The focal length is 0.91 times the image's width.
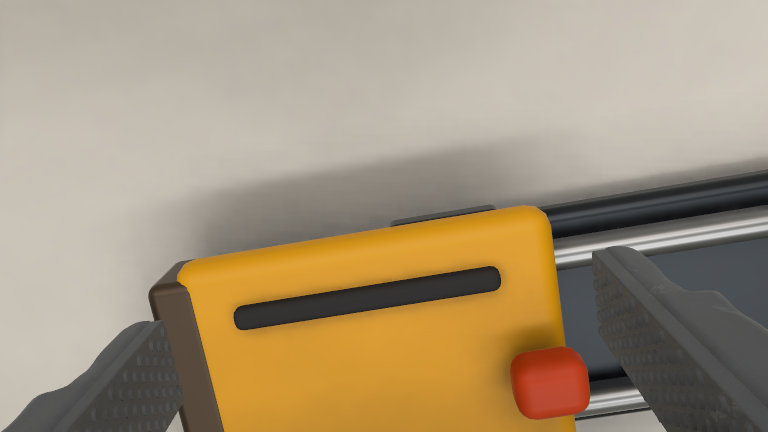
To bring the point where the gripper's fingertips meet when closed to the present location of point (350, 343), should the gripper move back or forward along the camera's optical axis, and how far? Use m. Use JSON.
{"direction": "forward", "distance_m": 0.056}

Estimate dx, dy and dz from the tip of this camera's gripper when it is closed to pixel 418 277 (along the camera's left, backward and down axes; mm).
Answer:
(-12, -50, -9)

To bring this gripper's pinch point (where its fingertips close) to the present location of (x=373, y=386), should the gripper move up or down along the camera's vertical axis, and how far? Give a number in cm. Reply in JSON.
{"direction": "down", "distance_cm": 3.0}

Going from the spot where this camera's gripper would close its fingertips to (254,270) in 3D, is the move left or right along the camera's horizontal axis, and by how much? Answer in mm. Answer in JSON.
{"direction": "left", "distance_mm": 43}

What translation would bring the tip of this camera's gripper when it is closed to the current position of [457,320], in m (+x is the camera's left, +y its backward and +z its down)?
(-0.025, -0.054, 0.006)

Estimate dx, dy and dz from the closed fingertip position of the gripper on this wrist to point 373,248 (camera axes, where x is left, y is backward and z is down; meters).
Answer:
(0.003, -0.049, -0.018)

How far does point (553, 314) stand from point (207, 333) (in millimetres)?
117

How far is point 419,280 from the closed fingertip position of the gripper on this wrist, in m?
0.050

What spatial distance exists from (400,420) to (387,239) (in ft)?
0.213

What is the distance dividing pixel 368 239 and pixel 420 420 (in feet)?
0.220

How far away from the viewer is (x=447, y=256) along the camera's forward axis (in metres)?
0.232

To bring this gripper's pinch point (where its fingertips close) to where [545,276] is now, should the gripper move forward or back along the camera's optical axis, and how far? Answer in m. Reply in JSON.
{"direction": "forward", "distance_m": 0.050}

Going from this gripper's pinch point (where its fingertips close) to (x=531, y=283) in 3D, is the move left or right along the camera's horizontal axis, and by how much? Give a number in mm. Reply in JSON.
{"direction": "right", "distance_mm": 50}

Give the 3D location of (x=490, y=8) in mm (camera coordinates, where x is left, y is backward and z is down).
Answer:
(-39, -259, -76)

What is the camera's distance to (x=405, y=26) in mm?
261

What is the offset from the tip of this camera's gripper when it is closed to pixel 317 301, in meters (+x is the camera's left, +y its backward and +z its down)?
(0.021, -0.048, -0.001)

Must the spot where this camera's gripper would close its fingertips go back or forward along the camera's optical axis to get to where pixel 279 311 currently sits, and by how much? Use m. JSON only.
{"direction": "forward", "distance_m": 0.049}

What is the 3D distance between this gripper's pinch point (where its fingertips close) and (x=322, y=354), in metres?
0.064

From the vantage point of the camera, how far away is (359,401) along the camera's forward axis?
24.5 centimetres

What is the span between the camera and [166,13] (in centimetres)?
26.2
